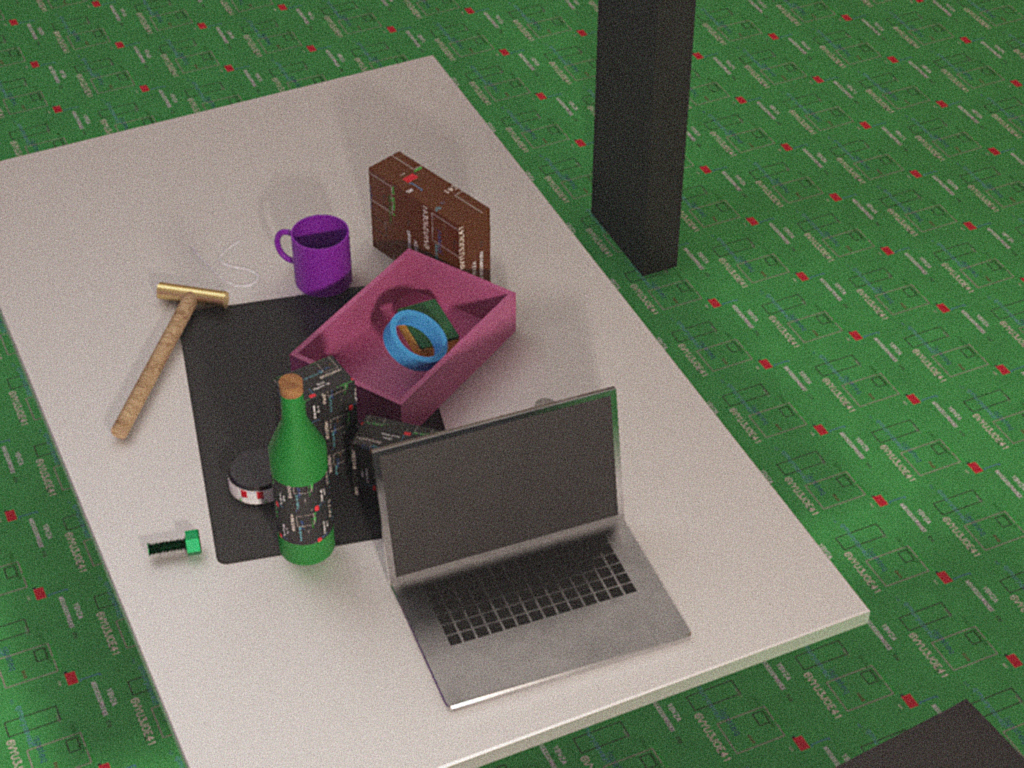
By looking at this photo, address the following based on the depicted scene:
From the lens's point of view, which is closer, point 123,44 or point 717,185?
point 717,185

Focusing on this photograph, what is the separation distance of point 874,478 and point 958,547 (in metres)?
0.217

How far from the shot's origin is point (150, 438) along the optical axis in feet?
9.326

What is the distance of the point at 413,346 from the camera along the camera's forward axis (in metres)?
2.964

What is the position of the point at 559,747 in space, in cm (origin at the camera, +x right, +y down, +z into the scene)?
(7.7, 59.2, 319.0)

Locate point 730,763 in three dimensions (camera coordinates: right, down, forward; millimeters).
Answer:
(353, 613, 3167)

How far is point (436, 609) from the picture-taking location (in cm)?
258.1

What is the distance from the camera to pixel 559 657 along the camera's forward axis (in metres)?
2.521

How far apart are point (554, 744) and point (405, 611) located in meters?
0.711

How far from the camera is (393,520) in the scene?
2.570 m

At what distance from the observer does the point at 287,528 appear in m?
2.612

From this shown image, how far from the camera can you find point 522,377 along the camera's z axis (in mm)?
2942

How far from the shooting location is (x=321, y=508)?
102.25 inches

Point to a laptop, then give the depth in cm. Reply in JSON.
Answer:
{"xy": [519, 551], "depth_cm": 266.0}

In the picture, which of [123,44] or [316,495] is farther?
[123,44]

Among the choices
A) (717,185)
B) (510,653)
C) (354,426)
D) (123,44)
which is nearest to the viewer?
(510,653)

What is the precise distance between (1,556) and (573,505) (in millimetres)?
1312

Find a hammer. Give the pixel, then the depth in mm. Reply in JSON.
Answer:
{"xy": [165, 346], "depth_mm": 2954}

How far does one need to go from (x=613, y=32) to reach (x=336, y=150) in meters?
0.769
